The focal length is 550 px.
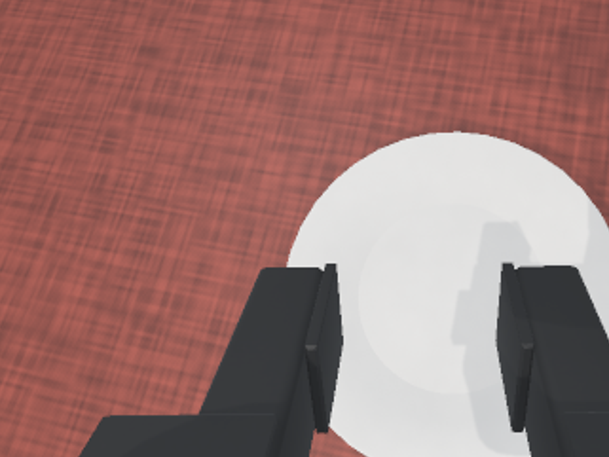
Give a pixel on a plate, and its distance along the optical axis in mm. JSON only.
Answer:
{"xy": [441, 292], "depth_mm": 379}

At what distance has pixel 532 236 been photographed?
1.202 ft

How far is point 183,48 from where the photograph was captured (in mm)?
503

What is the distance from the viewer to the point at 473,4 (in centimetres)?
43.0

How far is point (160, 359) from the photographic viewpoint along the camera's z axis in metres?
0.437

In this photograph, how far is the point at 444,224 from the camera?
390 millimetres

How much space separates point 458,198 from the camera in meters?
0.390
